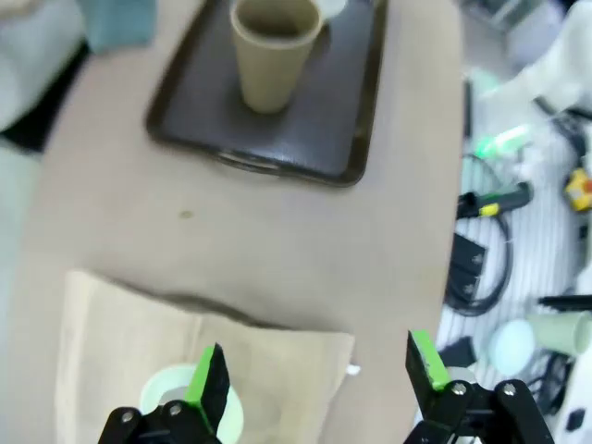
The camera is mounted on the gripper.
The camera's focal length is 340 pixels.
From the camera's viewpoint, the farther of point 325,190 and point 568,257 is point 568,257.
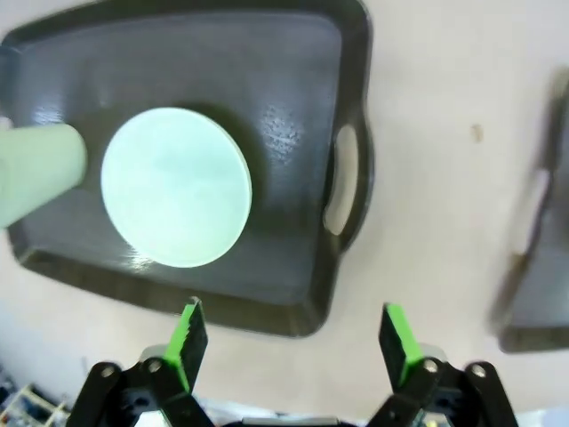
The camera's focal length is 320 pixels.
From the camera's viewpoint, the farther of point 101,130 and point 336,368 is point 336,368.
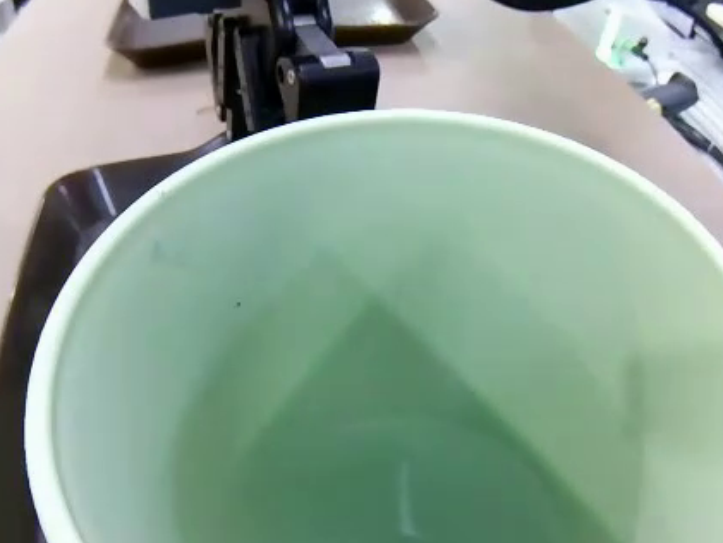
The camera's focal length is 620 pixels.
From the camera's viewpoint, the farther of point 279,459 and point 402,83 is point 402,83.
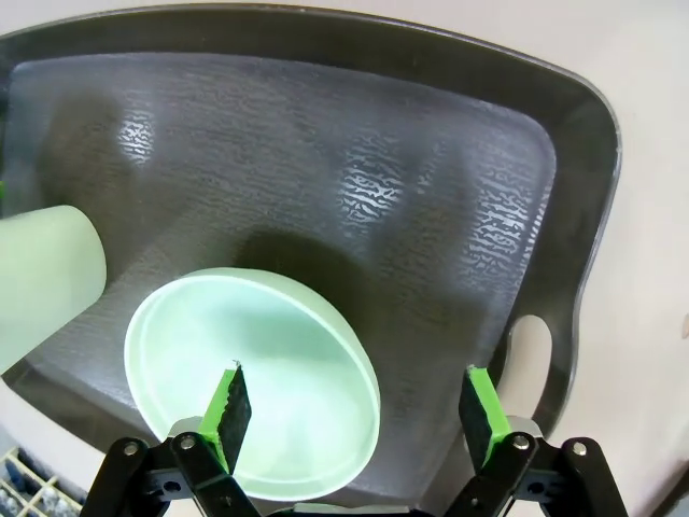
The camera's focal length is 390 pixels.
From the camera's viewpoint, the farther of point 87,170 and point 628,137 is point 87,170.
